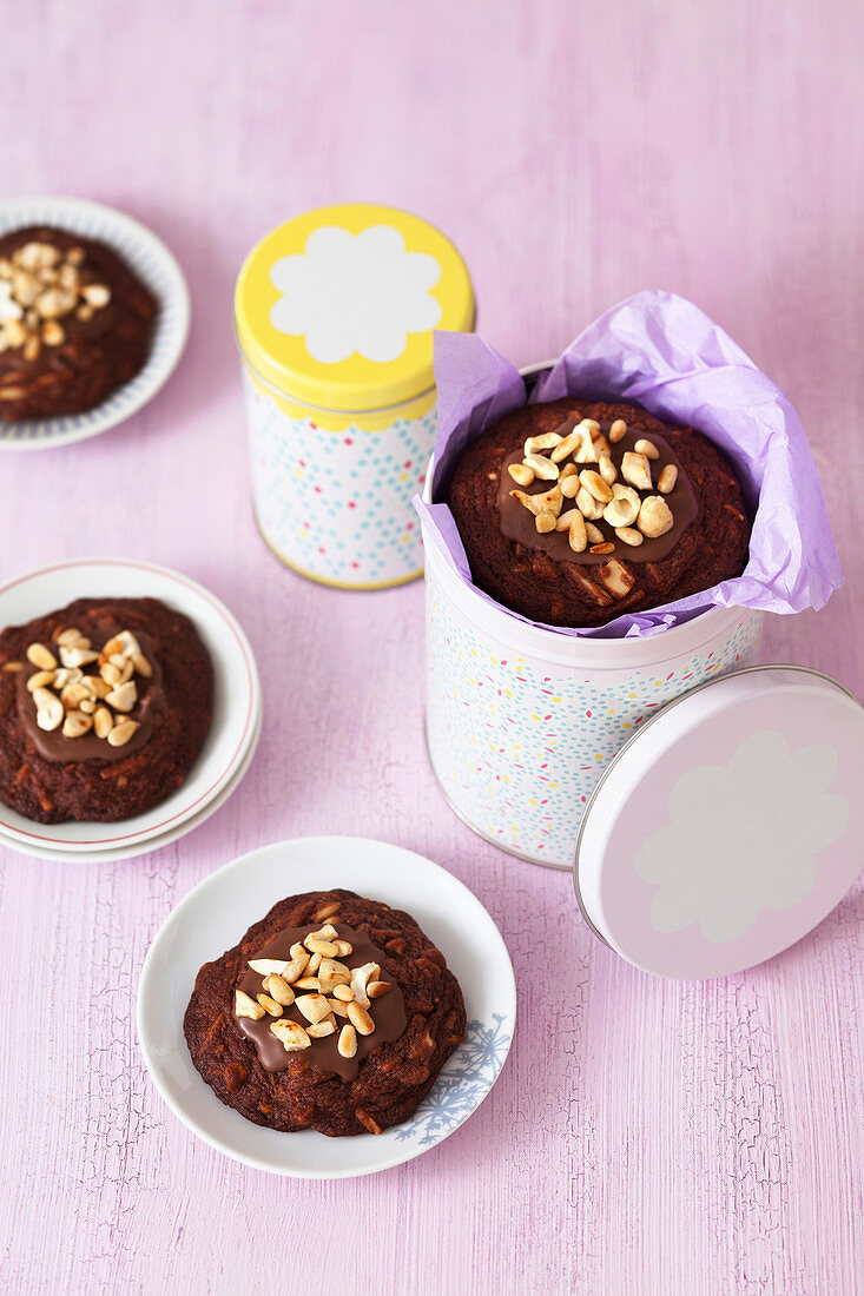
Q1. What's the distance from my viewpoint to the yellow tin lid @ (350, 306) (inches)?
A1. 30.2 in

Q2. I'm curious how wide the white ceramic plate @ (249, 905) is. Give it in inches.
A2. 5.1 in

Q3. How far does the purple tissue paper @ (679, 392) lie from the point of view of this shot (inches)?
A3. 27.7 in

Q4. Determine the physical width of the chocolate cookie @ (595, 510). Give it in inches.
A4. 3.8 in

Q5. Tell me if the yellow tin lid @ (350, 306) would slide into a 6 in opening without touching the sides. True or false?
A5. true

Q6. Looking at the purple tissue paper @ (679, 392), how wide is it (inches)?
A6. 5.7 in

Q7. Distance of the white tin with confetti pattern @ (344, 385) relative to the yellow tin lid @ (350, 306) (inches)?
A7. 1.6 in

